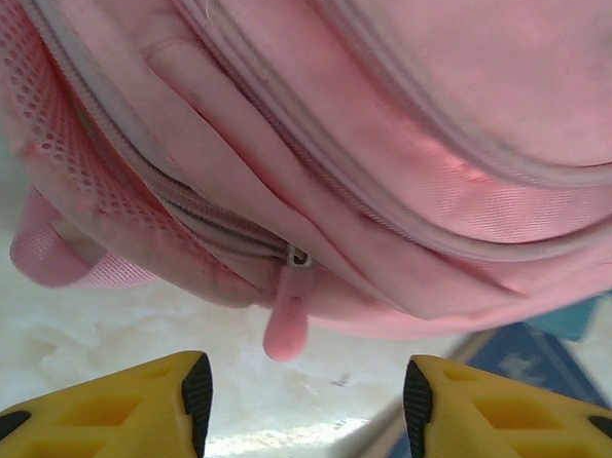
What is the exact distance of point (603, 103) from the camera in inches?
3.88

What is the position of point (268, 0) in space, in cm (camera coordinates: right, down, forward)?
(-0.9, -5.8, 10.1)

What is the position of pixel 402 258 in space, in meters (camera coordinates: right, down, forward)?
(0.029, 0.009, 0.123)

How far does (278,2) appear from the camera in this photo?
0.101 meters

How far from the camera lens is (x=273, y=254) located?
0.118 m

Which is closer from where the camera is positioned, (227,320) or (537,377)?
(227,320)

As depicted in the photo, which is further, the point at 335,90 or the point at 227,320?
the point at 227,320

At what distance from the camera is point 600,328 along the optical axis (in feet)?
0.727

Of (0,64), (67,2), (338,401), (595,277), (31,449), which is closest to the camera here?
(31,449)

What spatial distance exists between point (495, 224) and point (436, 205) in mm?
23

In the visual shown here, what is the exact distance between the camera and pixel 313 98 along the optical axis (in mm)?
107

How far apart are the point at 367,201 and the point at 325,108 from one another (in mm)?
29

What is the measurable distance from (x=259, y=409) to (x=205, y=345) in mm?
39

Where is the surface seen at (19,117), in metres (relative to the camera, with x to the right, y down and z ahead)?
(-0.083, -0.032, 0.115)

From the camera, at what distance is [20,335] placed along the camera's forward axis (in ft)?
0.528

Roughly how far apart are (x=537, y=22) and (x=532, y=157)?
3.2cm

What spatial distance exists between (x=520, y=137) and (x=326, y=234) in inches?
2.18

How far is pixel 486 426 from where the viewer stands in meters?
0.062

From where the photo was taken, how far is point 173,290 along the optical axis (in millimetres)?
173

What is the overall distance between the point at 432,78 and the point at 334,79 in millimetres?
25

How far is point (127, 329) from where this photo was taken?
0.170 m

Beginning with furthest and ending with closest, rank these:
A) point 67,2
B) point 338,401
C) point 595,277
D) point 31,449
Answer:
point 338,401
point 595,277
point 67,2
point 31,449

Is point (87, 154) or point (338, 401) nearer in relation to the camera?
point (87, 154)
